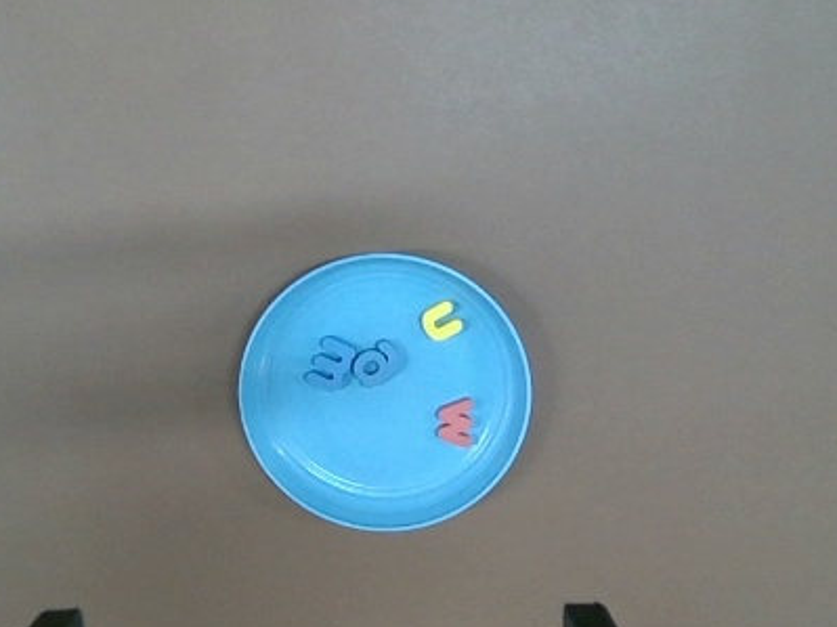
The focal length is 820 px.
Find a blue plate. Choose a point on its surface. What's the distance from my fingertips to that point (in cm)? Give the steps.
Where the fingertips would meet: at (326, 617), depth ~ 16.4 cm
Blue plate: at (387, 393), depth ~ 57.2 cm
Forward = object depth - fingertip depth = 57.2 - 16.4 = 40.8 cm
Right of the fingertips ~ 1.6 cm
Down from the fingertips ~ -1.0 cm
Total distance = sqrt(forward**2 + right**2 + down**2) = sqrt(40.8**2 + 1.6**2 + (-1.0)**2) = 40.8 cm
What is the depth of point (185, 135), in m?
0.538
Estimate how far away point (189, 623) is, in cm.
62.9
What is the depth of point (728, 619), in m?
0.610
